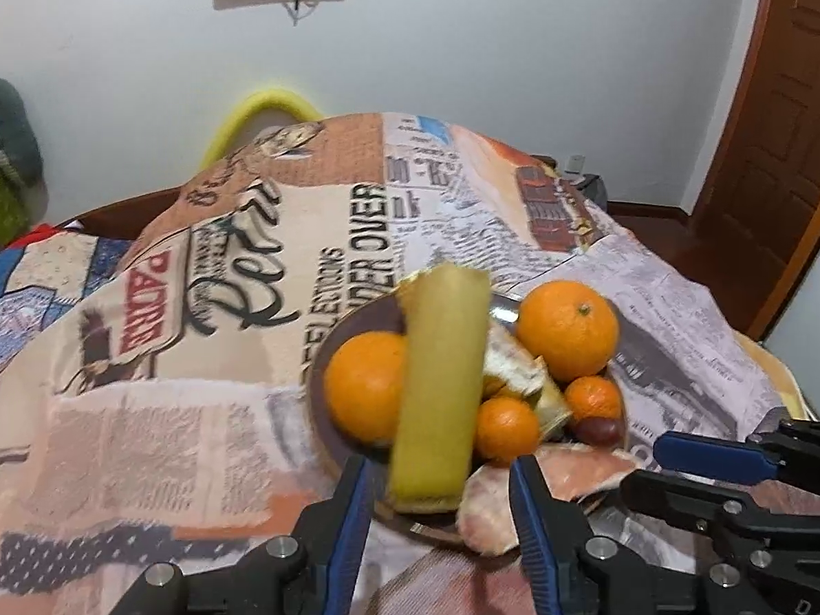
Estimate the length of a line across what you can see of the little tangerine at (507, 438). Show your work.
True size ≈ 3.1 cm
Edge pixels: (507, 397), (507, 462)
Apparent size = 462 - 397 = 65 px
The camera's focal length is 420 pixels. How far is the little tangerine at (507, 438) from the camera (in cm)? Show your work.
Distance from the camera = focal length × true size / apparent size = 420 × 3.1 / 65 = 20.0 cm
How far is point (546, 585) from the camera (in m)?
0.073
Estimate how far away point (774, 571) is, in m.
0.077
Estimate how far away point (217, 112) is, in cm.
106.4
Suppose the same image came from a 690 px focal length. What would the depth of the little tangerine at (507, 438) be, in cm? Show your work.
Distance from the camera = focal length × true size / apparent size = 690 × 3.1 / 65 = 32.9 cm
